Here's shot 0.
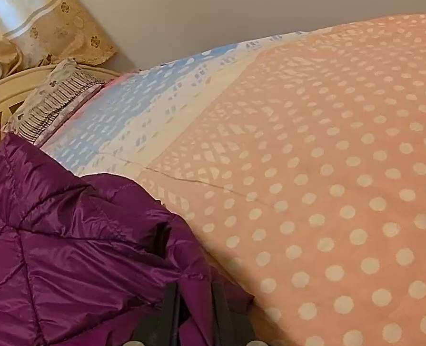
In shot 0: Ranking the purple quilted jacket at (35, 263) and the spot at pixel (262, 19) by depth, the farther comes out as the spot at pixel (262, 19).
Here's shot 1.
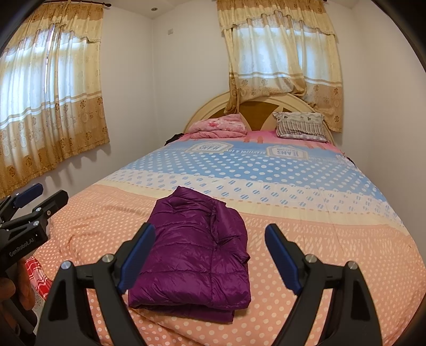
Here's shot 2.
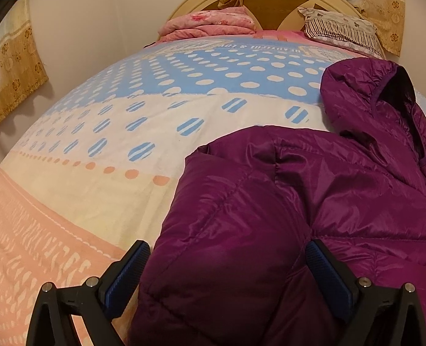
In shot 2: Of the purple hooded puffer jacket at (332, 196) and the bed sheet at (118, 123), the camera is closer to the purple hooded puffer jacket.
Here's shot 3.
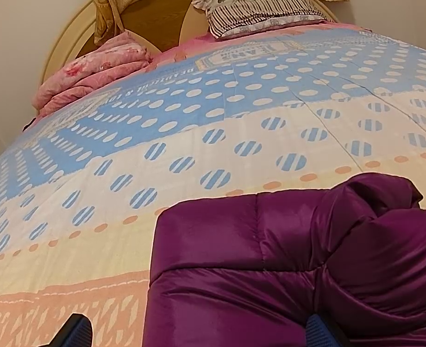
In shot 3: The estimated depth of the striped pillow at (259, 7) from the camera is 122.0 cm.
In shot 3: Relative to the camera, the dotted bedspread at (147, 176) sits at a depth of 31.1 cm.
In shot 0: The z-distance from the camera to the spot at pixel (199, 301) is 9.4 cm.
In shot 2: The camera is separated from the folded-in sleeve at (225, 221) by 8.2 cm.
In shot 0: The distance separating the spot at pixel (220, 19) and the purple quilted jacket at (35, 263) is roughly 184.6 cm.
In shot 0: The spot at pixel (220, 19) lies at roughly 166.9 cm from the camera.
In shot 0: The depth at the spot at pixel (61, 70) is 151.4 cm.
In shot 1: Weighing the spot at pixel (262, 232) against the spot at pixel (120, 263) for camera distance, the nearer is the spot at pixel (120, 263).
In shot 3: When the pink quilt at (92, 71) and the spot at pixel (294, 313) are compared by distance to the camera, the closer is the spot at pixel (294, 313).
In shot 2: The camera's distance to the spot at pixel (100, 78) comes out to 52.9 cm.
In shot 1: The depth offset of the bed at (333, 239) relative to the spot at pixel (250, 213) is -16.0 cm.
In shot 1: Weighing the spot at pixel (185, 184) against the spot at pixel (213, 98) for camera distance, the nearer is the spot at pixel (185, 184).
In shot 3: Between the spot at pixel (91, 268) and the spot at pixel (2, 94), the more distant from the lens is the spot at pixel (2, 94).
